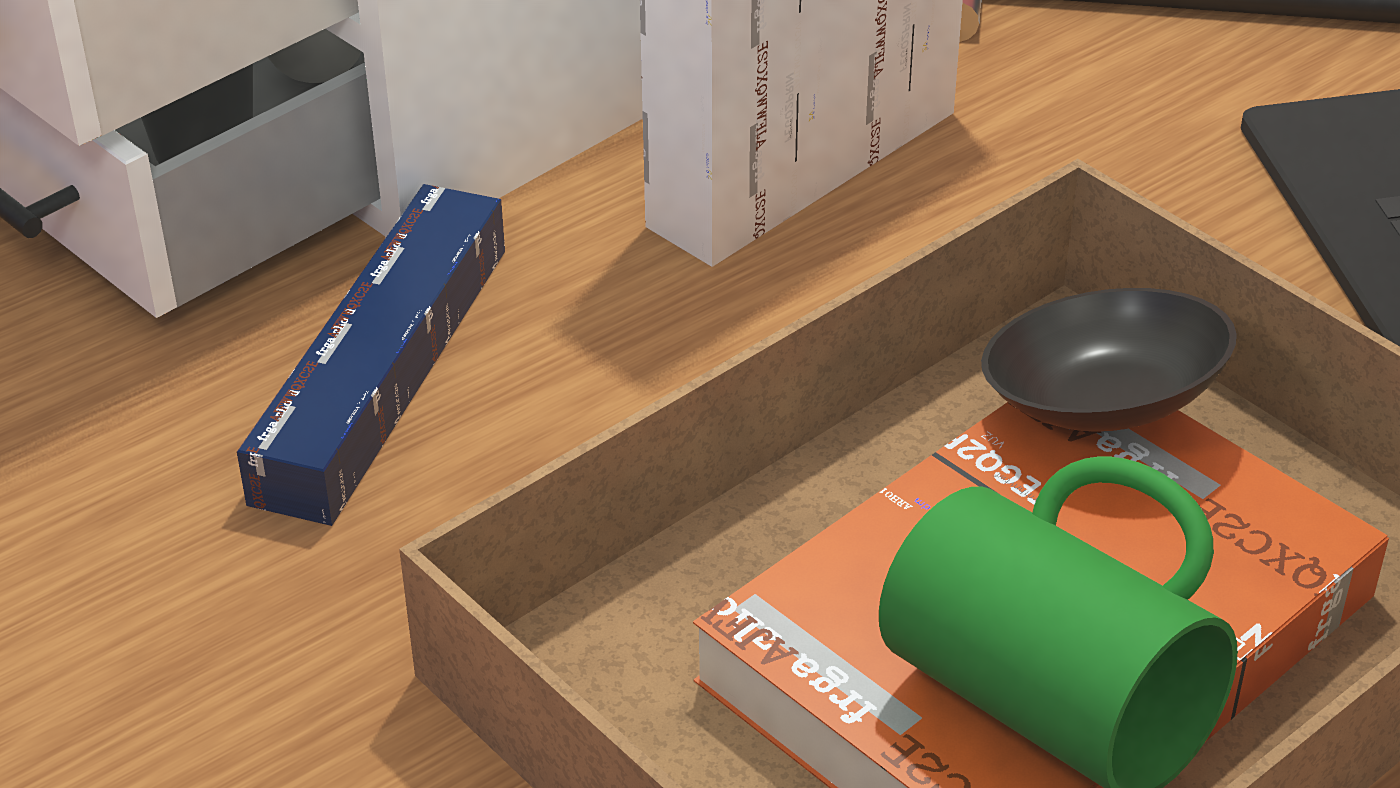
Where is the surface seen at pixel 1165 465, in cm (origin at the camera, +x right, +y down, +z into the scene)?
(20.2, 3.1, 103.4)

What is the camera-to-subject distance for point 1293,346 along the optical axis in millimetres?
1081

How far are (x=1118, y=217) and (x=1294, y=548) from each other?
8.19 inches

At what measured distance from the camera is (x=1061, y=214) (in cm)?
115.0

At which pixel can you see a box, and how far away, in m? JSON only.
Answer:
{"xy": [371, 356], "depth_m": 1.099}

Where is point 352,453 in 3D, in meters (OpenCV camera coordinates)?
(-0.156, 0.027, 1.069)

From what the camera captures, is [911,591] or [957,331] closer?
[911,591]

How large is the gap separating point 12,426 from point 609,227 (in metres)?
0.314

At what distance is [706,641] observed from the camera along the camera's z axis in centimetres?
97.0

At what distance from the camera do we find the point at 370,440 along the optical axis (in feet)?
3.565

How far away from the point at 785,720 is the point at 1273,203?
0.455 metres

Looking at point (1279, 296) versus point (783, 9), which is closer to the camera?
point (1279, 296)

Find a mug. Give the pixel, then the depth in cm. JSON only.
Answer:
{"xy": [1065, 627], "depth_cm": 85.7}

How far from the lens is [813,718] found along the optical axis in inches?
36.79

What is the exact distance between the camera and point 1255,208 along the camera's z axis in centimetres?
123.8

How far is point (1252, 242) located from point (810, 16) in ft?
0.846

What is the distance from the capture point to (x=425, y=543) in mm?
949

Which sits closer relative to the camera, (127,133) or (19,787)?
(19,787)

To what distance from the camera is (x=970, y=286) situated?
3.699 feet
